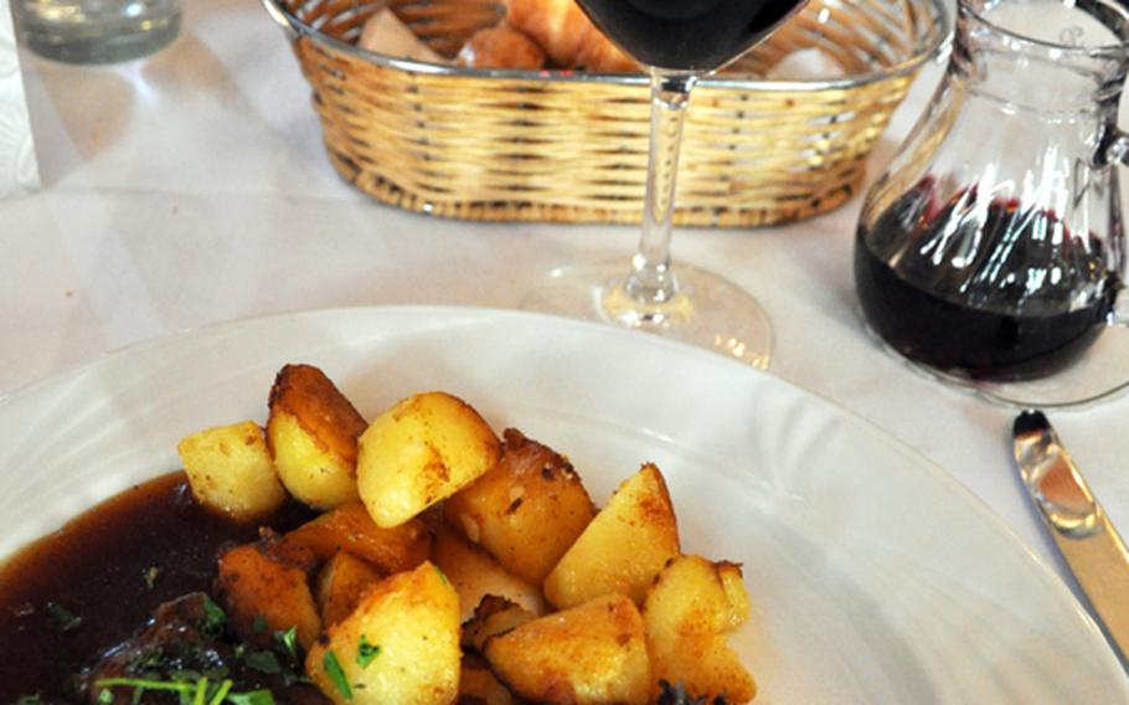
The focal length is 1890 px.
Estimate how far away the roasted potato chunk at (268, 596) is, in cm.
44.0
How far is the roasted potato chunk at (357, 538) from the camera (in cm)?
45.9
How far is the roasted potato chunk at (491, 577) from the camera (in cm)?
47.2
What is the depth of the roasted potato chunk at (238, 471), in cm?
47.3
